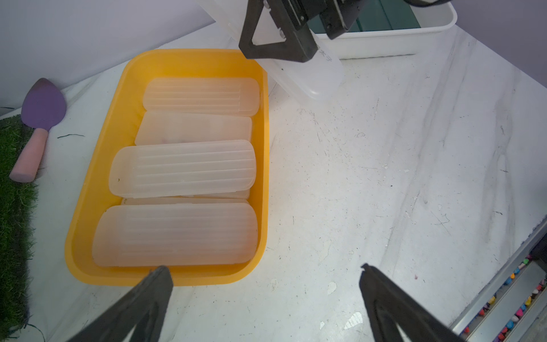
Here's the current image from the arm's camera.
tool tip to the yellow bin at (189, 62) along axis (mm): 350
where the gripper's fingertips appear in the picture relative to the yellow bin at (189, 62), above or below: below
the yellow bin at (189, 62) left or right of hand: left
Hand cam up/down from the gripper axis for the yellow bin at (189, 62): up
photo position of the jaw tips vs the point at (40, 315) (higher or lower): higher
